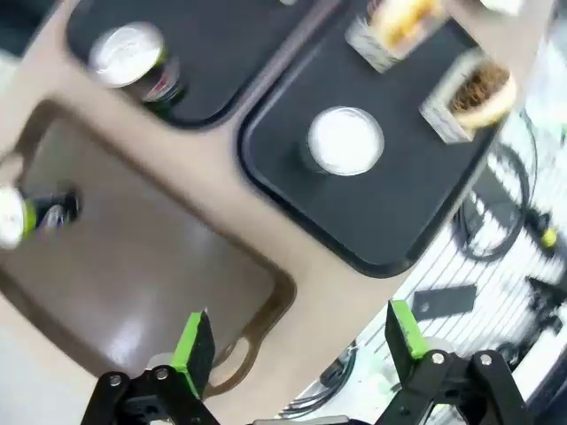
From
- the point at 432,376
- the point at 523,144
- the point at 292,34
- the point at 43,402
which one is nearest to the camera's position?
the point at 432,376

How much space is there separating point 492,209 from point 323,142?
487mm

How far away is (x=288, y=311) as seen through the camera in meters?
0.377

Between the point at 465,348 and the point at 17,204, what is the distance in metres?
0.807

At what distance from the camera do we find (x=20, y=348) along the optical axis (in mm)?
349

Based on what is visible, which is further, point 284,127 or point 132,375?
point 132,375

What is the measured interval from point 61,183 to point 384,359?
0.613 m

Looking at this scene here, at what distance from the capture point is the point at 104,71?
0.674 feet

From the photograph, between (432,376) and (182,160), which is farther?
(182,160)

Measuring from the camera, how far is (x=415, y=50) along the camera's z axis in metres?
0.336

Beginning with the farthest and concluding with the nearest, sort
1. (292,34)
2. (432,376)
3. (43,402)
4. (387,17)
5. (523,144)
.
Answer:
(523,144)
(43,402)
(292,34)
(387,17)
(432,376)

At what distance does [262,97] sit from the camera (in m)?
0.331

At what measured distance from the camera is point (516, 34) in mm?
343

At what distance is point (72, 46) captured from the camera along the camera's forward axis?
295mm

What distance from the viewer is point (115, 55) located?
20.3cm

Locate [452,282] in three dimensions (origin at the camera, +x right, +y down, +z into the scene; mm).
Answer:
(332, 130, 563)

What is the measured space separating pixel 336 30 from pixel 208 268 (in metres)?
0.312

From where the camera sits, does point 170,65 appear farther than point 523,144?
No

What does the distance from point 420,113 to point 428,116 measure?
0.013m

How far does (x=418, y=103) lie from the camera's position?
0.348 meters

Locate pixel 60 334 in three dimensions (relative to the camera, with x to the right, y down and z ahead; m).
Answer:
(-0.305, 0.161, 0.346)

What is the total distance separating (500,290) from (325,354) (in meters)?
0.468

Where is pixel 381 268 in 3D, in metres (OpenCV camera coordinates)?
(0.119, 0.063, 0.375)
